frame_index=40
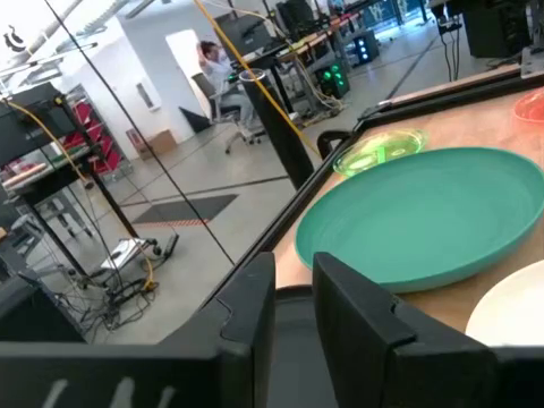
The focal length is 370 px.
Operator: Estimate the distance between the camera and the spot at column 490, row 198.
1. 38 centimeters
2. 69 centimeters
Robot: 1
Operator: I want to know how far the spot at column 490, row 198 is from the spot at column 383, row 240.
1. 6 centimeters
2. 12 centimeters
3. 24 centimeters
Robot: 2
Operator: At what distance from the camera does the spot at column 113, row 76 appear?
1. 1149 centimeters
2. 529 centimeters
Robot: 2
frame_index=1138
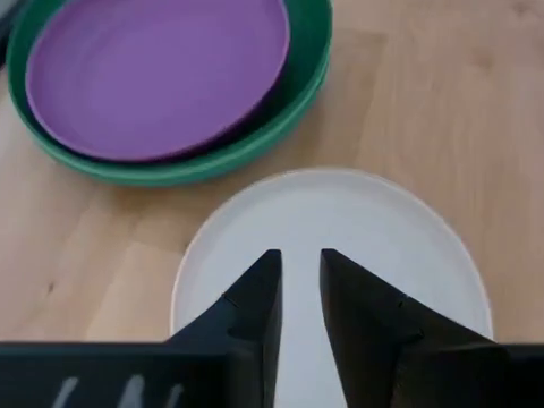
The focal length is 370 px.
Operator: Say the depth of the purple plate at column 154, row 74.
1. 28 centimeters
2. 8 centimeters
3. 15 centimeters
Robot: 1
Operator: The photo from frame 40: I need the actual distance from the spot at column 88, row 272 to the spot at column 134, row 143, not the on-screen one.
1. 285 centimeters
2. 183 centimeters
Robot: 1
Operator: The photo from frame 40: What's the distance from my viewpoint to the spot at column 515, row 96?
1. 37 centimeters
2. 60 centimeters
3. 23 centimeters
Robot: 2
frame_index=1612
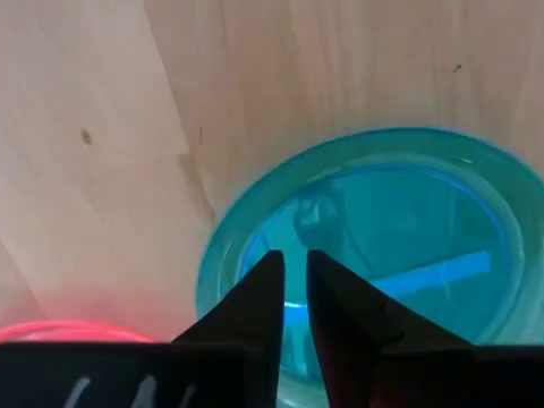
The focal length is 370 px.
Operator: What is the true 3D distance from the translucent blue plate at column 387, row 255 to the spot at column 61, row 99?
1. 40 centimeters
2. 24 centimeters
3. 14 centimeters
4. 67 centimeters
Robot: 3
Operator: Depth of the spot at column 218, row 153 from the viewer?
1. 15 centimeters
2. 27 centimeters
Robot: 1
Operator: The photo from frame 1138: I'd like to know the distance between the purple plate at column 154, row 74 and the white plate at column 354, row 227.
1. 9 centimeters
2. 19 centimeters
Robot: 2
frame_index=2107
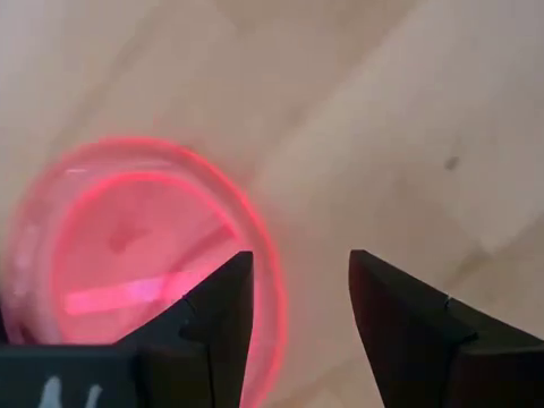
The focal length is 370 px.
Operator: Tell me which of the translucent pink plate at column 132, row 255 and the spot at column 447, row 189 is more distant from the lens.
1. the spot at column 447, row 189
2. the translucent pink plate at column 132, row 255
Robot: 2
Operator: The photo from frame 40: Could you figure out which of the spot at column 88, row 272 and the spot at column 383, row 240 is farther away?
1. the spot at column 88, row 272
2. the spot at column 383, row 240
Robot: 1
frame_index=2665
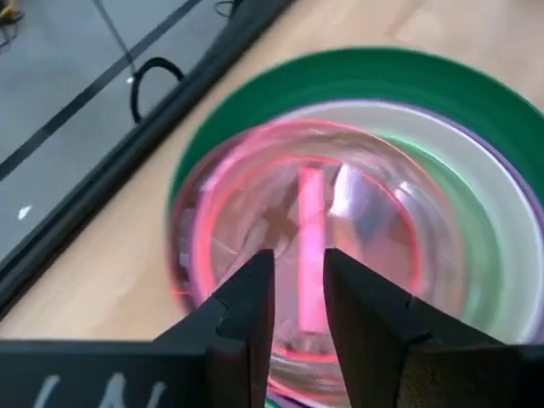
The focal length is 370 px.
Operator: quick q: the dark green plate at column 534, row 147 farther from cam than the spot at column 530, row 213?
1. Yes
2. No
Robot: 1
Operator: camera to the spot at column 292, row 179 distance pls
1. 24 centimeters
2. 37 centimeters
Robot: 1
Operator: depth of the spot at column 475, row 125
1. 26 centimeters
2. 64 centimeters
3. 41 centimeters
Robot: 1
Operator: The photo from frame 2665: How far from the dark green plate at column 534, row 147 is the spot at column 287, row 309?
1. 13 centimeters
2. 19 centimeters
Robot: 2
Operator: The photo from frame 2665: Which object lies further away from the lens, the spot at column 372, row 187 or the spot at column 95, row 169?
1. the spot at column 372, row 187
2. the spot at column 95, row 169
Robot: 2
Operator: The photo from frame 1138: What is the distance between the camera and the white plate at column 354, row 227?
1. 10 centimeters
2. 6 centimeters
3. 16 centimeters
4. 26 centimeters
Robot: 4
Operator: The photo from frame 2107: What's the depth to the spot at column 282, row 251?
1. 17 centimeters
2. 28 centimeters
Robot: 1
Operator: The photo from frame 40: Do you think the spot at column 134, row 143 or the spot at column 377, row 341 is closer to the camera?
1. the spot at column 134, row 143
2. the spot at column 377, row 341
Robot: 2
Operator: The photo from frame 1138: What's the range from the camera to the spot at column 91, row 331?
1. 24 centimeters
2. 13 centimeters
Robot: 1
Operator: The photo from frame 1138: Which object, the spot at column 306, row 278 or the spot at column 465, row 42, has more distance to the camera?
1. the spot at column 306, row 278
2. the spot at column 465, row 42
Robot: 2
